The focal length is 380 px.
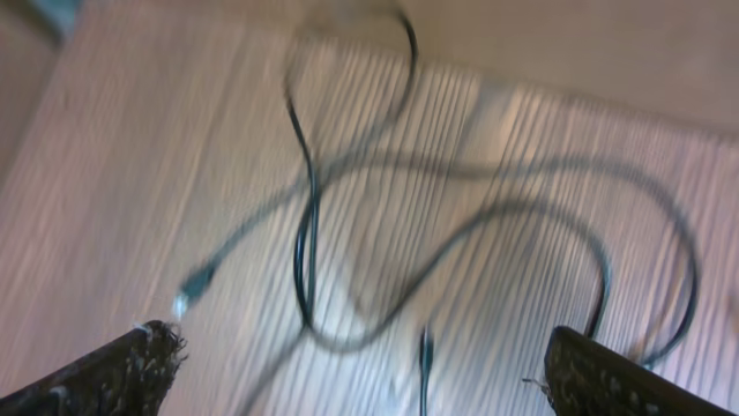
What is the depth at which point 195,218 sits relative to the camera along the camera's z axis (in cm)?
31.0

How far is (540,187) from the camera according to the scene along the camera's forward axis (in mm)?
294

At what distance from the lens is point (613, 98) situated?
292 millimetres

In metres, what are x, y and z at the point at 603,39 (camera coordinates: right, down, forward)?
(0.153, -0.107, 0.239)

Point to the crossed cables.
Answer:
(305, 242)

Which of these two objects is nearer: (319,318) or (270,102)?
(319,318)

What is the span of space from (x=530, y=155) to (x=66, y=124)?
1.312ft

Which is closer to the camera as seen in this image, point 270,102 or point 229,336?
point 229,336

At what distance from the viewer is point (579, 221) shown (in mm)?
288

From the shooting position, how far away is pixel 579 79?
28.6 centimetres

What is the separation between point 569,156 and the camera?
0.295 m

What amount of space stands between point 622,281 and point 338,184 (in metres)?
0.230

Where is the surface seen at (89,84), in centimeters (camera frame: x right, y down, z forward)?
(-24.8, -10.9, 33.3)

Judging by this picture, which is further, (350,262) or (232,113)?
(232,113)

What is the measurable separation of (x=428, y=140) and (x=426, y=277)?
0.110 meters

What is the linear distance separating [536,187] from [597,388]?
0.241 meters

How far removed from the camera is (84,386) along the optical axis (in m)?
0.063

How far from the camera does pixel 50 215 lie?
1.047 ft
